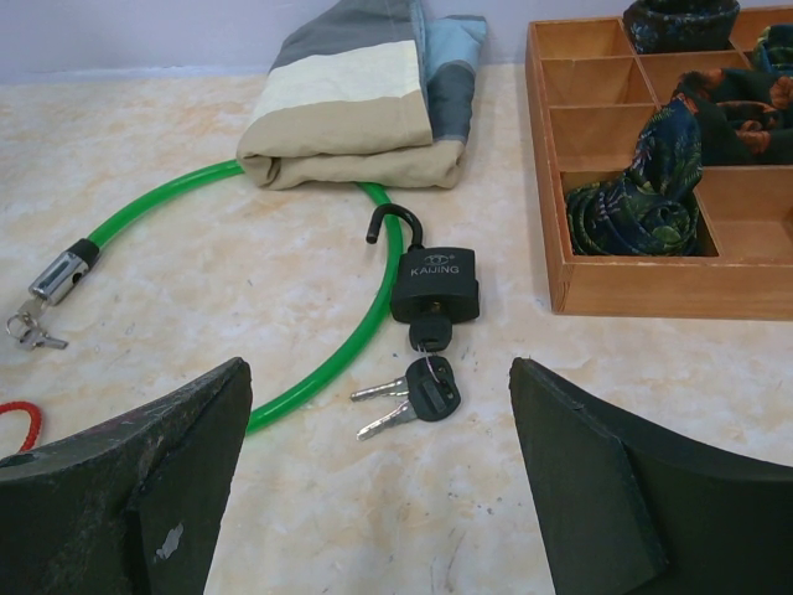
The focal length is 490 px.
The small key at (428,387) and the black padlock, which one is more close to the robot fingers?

It's the small key that's closer.

